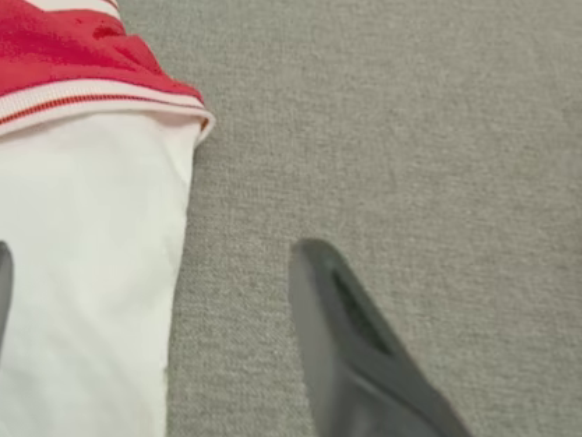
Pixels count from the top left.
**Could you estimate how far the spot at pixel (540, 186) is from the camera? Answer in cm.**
It's roughly 22.5 cm from the lens.

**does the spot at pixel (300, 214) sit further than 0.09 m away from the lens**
Yes.

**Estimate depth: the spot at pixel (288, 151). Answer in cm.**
Roughly 21.0 cm from the viewpoint.

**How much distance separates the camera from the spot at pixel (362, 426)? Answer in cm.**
Its depth is about 8.2 cm.

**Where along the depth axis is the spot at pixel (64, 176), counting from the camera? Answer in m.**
Depth: 0.165 m.

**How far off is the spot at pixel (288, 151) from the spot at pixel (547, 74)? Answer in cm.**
Best guess: 11.1 cm.

